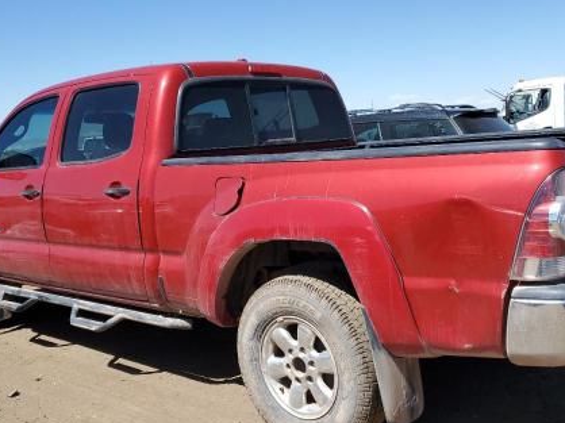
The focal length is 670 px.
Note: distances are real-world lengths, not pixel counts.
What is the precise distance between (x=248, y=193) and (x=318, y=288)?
61 cm

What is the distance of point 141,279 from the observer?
13.3ft

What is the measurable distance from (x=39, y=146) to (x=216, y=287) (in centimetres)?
208

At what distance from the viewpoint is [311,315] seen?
3.18 m

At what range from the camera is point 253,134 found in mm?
4370

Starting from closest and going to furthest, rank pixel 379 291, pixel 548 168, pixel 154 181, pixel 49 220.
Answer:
pixel 548 168, pixel 379 291, pixel 154 181, pixel 49 220

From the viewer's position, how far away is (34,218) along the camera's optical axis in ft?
15.7

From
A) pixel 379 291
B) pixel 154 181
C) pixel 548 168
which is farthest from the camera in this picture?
pixel 154 181

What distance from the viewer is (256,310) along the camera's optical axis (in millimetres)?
3453

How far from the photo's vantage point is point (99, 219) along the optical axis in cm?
422

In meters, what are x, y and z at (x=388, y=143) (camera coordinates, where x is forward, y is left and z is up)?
(4.99, -0.79, 0.50)

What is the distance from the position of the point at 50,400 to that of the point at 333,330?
219 cm

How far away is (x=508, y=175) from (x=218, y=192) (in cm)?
158

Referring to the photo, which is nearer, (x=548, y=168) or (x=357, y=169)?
(x=548, y=168)

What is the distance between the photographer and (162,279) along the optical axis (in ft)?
12.9

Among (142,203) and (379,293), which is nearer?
(379,293)

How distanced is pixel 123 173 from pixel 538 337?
2580 mm

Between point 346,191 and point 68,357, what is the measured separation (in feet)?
10.3

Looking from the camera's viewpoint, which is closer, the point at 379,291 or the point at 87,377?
the point at 379,291

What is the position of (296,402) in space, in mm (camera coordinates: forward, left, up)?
(3361, -71, -970)

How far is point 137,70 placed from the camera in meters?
4.23

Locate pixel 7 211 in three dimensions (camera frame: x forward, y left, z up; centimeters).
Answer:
(508, 201, -1)

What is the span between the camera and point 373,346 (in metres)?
2.94
